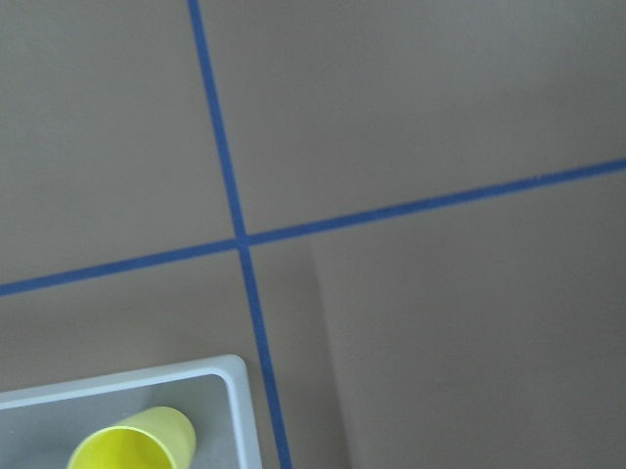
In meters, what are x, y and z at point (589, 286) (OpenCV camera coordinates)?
(0.240, 0.043, 0.395)

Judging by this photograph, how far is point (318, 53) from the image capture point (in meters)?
0.41

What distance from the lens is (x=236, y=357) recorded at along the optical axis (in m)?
0.39

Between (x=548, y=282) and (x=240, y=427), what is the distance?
0.28 m

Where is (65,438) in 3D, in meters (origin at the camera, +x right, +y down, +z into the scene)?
(-0.213, 0.172, 0.388)

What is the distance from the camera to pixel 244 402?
33.5cm

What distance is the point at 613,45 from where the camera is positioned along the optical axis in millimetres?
408

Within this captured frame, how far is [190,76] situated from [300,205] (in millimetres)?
153

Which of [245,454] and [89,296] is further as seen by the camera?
[89,296]

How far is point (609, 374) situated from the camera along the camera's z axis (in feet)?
1.28

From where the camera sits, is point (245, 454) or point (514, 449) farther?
point (514, 449)

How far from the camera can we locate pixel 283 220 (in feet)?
1.31

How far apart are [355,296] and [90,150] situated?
0.27 m

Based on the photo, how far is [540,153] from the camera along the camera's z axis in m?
0.40

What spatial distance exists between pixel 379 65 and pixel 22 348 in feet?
1.31

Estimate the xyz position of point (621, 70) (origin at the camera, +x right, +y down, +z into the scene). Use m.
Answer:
(0.277, -0.150, 0.406)

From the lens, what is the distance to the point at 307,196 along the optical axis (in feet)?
1.32

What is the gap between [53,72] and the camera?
0.41m

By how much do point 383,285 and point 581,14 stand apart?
305 mm

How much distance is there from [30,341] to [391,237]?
32.6cm
